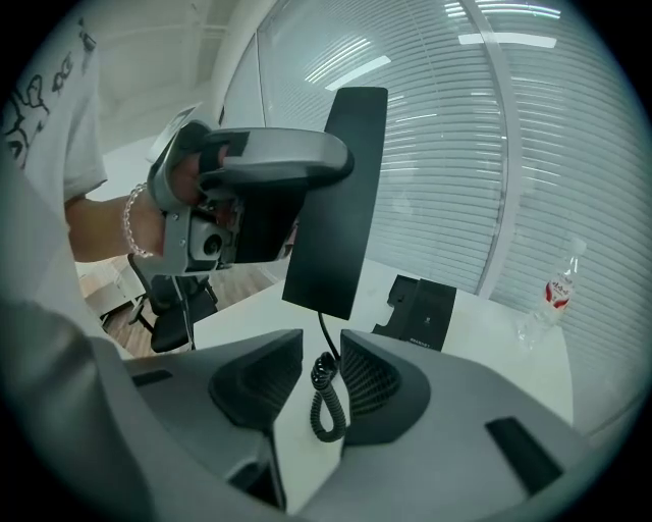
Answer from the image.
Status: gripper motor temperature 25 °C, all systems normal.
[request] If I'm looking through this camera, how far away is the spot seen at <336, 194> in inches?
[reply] approx. 4.3 inches
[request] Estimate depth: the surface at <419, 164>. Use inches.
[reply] approx. 13.7 inches
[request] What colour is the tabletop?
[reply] The tabletop is white.
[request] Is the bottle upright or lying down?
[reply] Upright
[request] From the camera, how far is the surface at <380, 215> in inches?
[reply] approx. 19.9 inches
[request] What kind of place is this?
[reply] It looks like an office with blinds behind glass panels.
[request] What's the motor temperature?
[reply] The gripper motor temperature is 25 °C.
